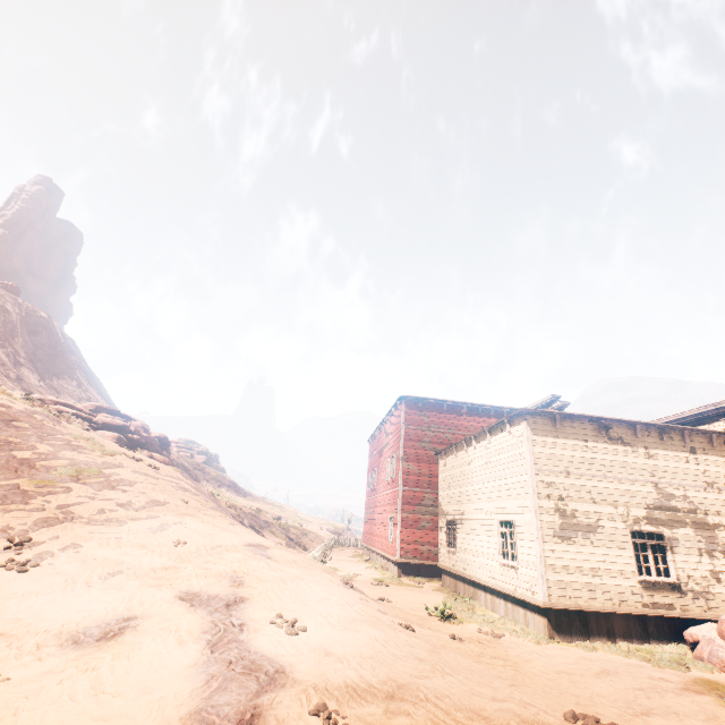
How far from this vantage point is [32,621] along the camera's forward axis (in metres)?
6.17

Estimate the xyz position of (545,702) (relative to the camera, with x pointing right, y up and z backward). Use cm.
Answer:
(330, -613, -653)

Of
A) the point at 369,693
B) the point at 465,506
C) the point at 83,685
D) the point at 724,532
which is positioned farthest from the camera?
the point at 465,506

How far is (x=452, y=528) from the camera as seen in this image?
19234mm

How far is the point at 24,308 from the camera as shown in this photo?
171 ft

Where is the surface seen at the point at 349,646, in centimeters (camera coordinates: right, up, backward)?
(-26, -564, -721)

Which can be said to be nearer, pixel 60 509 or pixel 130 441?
pixel 60 509

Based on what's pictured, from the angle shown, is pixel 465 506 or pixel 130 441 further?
pixel 130 441

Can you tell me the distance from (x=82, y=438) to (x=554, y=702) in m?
17.9

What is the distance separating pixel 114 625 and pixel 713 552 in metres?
17.6

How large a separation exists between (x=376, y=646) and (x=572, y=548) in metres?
8.02

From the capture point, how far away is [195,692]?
16.8 feet

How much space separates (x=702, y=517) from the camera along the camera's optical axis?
42.4 feet

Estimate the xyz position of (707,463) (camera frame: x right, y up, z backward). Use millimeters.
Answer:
(13099, -3850, -13766)

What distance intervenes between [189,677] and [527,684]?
6522 mm

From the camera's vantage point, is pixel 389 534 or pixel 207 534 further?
pixel 389 534

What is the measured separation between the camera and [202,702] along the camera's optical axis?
4895 mm

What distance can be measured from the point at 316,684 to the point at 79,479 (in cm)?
1080

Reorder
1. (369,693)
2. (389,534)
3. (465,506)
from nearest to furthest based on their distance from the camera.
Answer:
1. (369,693)
2. (465,506)
3. (389,534)

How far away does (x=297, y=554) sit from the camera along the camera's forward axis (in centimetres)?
1294

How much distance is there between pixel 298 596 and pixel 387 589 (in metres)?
10.2

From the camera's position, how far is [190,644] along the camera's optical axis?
20.4 ft

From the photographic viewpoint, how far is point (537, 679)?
7.84m
